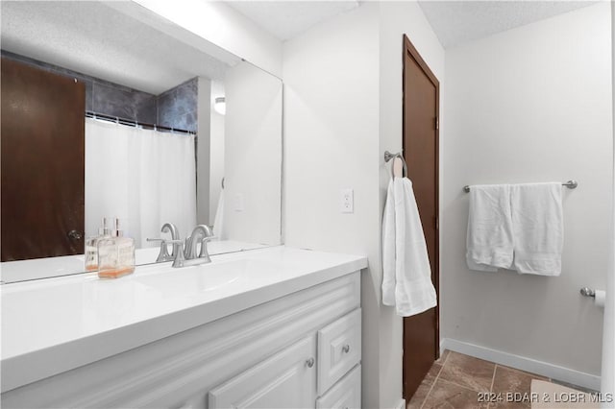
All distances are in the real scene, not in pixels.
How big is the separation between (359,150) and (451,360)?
1770 mm

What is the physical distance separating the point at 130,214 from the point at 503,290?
2349 millimetres

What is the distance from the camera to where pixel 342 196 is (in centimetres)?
146

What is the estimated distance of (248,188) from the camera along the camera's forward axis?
1.65 metres

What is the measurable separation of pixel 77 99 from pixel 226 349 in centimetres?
97

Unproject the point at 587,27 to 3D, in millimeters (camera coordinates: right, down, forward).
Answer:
(1728, -1094, 1843)

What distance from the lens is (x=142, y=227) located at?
3.89ft

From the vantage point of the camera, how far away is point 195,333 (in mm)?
696

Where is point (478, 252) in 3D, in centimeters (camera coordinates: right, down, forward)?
(118, 33, 207)

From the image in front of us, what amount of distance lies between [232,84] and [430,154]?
1375 mm

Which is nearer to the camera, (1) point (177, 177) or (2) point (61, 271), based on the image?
(2) point (61, 271)

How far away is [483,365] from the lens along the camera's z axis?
82.6 inches

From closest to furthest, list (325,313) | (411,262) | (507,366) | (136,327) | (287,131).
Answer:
(136,327) → (325,313) → (411,262) → (287,131) → (507,366)

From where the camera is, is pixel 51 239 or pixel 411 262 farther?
pixel 411 262

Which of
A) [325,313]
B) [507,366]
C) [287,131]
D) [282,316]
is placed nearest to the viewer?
[282,316]

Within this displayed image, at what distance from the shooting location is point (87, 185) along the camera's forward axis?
104 centimetres

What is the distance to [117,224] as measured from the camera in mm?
1069

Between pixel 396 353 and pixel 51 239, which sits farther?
pixel 396 353

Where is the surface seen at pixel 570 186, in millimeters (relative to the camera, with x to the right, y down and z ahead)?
(1640, -111, 1863)

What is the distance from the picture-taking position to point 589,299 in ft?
6.00

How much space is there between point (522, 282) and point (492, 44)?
1.69 metres

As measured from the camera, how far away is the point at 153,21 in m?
1.18

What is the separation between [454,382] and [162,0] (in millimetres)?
2562
